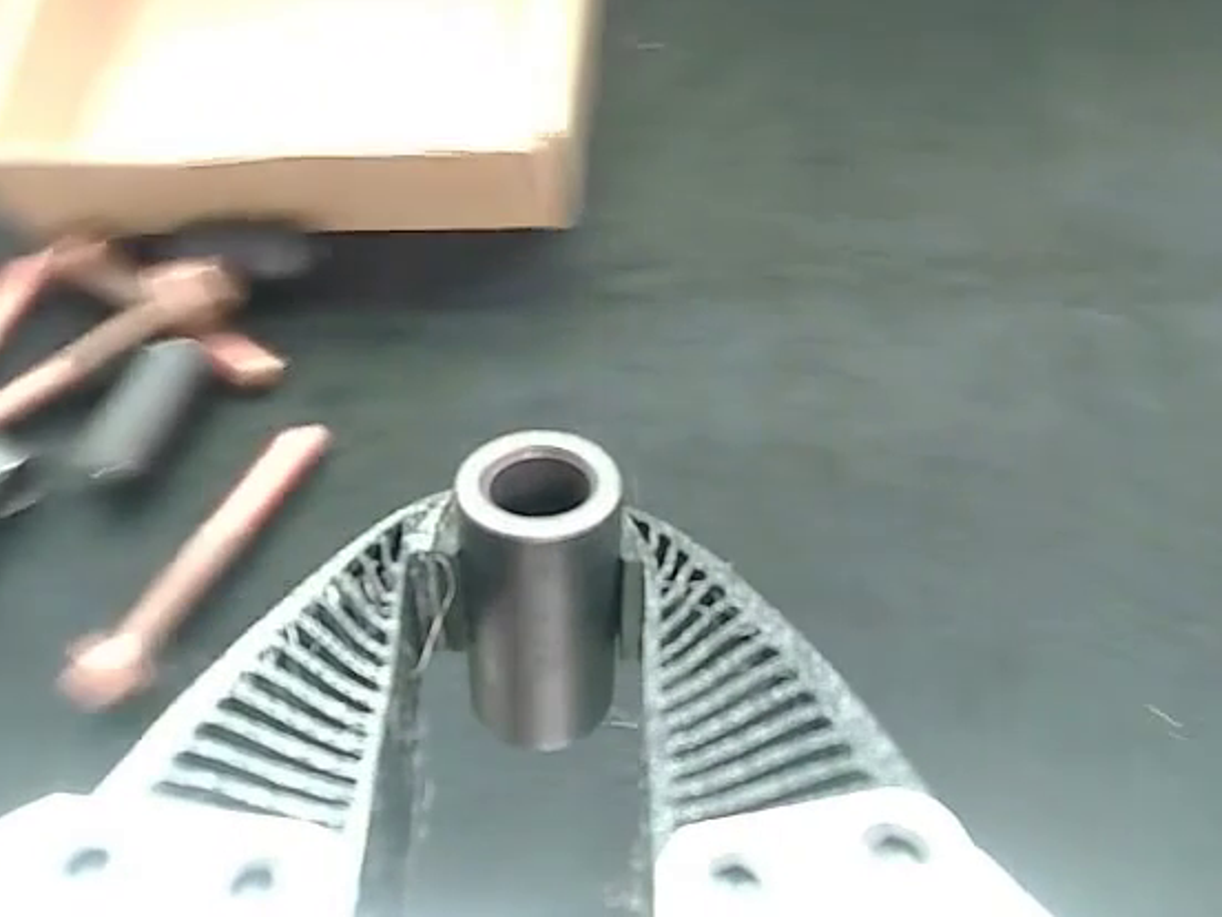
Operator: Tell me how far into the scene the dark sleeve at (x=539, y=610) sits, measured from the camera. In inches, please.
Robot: 4.5 in.
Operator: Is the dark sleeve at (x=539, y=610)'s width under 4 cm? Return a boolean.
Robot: True
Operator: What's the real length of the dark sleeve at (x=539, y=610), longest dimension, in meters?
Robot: 0.042 m.
